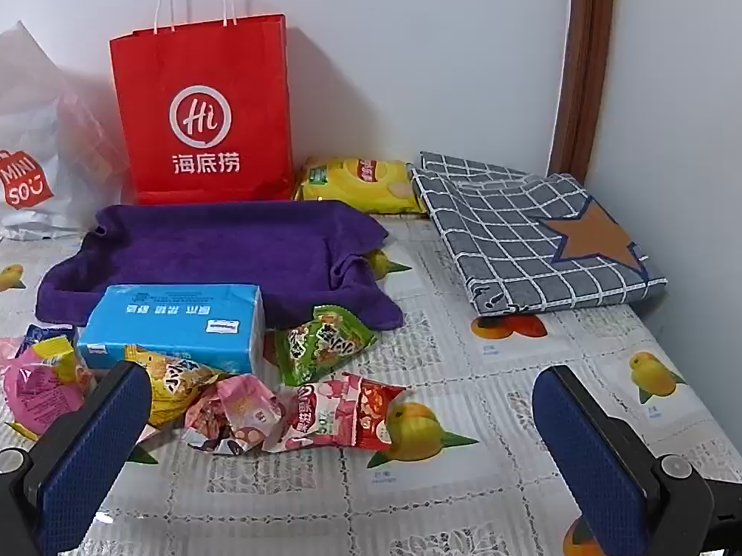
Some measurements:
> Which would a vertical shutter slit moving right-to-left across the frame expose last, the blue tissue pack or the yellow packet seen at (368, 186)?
the blue tissue pack
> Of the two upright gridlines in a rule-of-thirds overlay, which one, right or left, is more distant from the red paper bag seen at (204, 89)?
right
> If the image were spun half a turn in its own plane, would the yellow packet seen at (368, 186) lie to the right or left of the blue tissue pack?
left
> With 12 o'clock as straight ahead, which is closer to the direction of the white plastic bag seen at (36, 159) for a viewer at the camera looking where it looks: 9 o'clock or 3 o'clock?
9 o'clock
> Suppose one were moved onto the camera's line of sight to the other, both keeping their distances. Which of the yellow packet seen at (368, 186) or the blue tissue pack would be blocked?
the yellow packet
